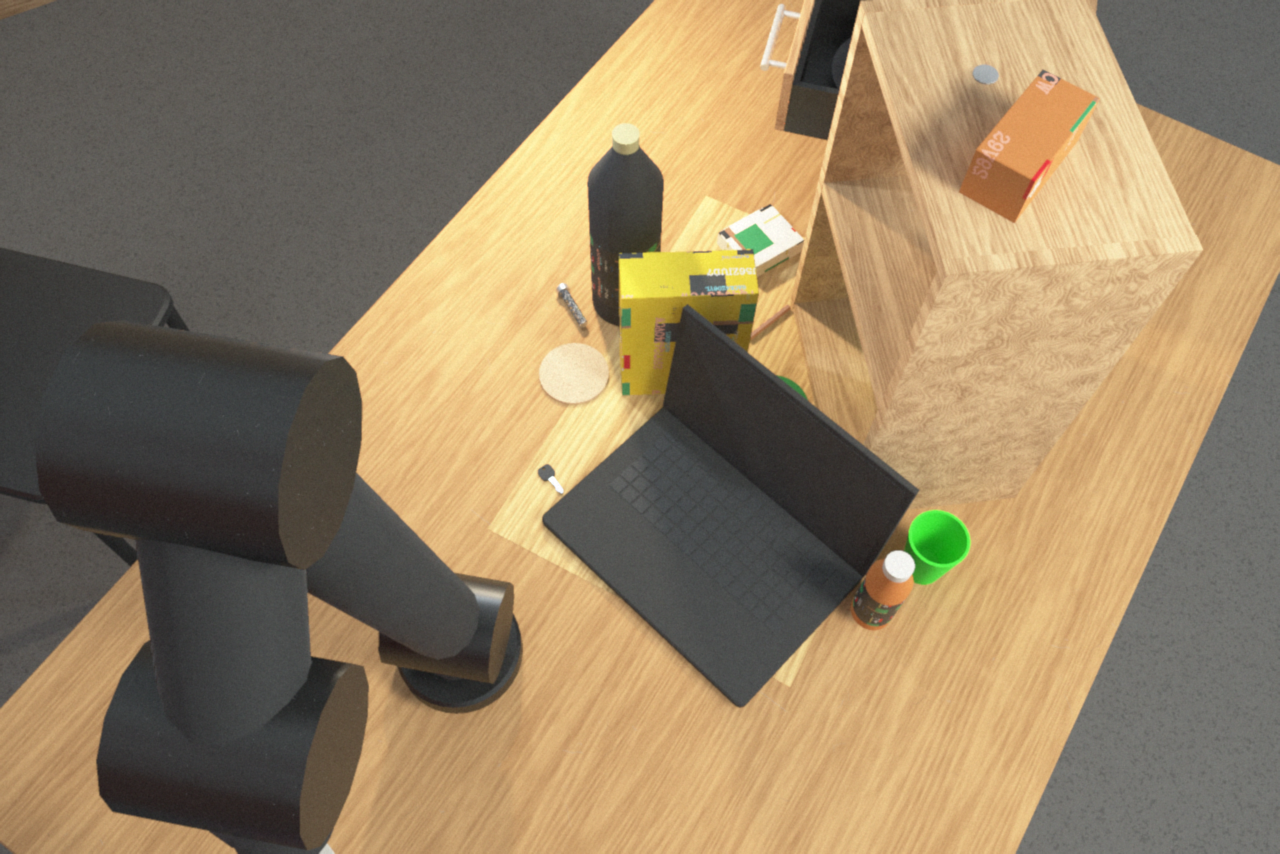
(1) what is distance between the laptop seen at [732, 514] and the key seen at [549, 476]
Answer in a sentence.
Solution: My estimate is 0.7 feet.
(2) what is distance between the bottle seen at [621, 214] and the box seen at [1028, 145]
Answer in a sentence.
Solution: My estimate is 1.6 feet.
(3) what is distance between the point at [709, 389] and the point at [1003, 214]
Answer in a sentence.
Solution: My estimate is 1.4 feet.
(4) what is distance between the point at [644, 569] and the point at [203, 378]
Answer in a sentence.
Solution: My estimate is 2.7 feet.
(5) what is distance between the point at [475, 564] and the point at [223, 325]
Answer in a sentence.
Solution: My estimate is 4.8 feet.
